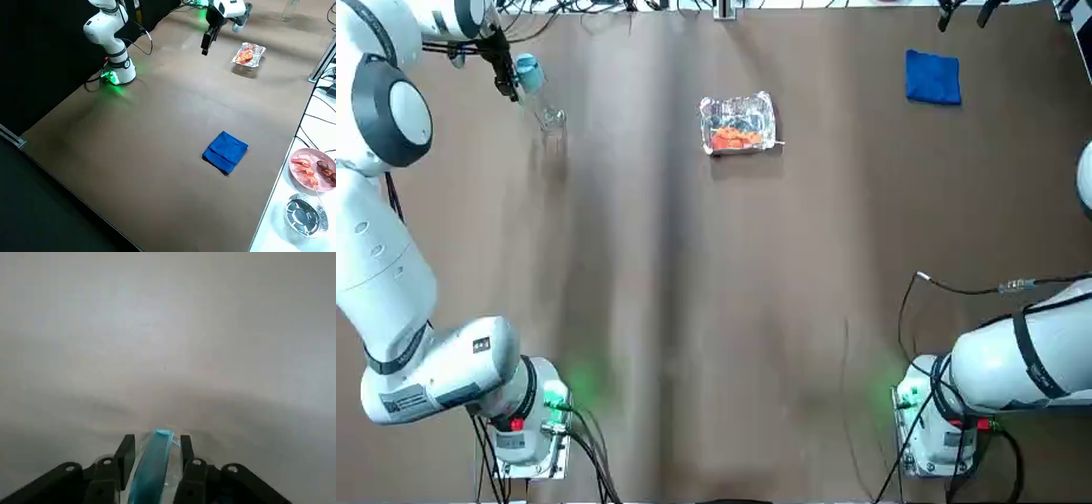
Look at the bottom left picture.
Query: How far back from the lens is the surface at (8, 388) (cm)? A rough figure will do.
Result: approximately 28 centimetres
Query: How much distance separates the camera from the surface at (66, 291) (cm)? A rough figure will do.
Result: approximately 26 centimetres
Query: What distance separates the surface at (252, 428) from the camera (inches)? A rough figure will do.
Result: approximately 10 inches
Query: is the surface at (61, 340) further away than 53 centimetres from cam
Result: no
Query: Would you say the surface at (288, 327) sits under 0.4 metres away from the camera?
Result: yes
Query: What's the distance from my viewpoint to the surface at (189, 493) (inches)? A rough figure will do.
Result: approximately 3 inches
